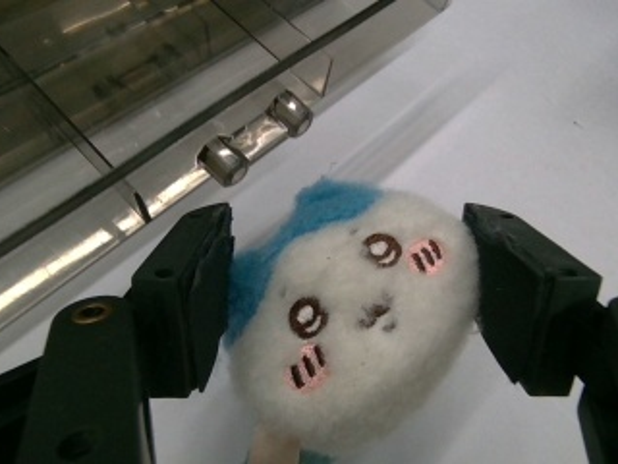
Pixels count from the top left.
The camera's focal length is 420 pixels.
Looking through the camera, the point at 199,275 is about 7.6 centimetres away.
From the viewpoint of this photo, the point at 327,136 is 17.9 centimetres away.
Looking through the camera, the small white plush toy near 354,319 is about 7.5 centimetres away.
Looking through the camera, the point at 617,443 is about 5.9 centimetres away.
